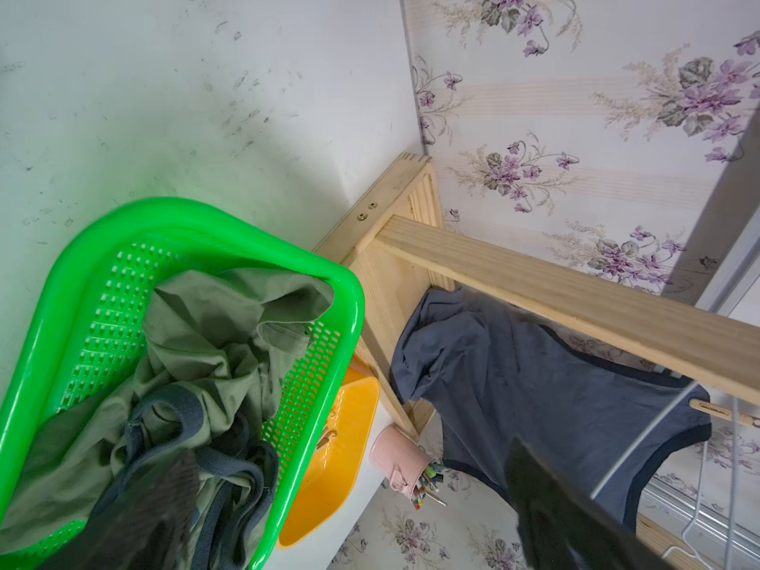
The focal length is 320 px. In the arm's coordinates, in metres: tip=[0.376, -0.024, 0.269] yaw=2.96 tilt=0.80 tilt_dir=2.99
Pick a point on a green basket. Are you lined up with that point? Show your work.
Green basket: pixel (148, 258)
Spot straight below the gripper: (124, 245)
Error right in the image ≈ 0.014 m
Error up in the image ≈ -0.013 m
Image right, in the arm's axes = (cos(yaw), sin(yaw)) = (cos(2.96), sin(2.96)) = (-0.984, 0.181)
Image up, in the arm's axes = (-sin(yaw), cos(yaw)) = (-0.181, -0.984)
Move = error right * image right + error up * image up = 0.014 * (-0.984, 0.181) + (-0.013) * (-0.181, -0.984) = (-0.011, 0.015) m
Goal = tip + move = (0.376, -0.024) + (-0.011, 0.015) = (0.365, -0.009) m
Distance to move = sqrt((-0.011)^2 + 0.015^2) = 0.019 m
Lined up (within 0.02 m)? 0.019 < 0.02, so yes
